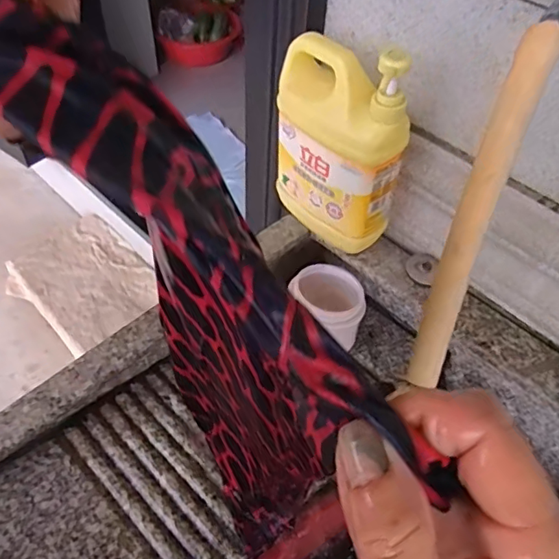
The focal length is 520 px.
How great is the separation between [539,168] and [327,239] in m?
0.249

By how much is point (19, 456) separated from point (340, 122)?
0.450 metres

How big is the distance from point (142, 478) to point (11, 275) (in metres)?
1.131

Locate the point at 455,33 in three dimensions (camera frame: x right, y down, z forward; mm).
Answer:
(159, -222, 470)

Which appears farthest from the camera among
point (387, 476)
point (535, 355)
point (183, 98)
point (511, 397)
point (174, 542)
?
point (183, 98)

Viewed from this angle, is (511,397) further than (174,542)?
Yes

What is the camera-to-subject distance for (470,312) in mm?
592

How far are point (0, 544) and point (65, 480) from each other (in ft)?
0.226

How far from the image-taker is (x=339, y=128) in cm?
51.9

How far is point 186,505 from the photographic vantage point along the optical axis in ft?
1.622

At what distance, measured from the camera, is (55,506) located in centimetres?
47.3

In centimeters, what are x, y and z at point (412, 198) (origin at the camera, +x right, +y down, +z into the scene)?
(15.5, -9.4, 60.8)

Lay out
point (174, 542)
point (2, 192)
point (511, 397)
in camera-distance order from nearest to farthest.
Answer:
1. point (174, 542)
2. point (511, 397)
3. point (2, 192)

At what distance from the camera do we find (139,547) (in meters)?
0.460

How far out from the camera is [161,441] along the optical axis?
0.535m

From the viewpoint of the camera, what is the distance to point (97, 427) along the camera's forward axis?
533mm

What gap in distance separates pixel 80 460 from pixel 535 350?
1.596 feet

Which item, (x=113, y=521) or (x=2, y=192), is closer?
(x=113, y=521)

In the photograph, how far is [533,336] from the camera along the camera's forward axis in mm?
578

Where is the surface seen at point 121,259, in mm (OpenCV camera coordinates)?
(-438, -55, 1445)

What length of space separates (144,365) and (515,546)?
1.603 ft

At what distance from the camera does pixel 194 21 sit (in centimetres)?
176.1

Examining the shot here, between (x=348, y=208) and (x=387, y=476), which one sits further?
(x=348, y=208)
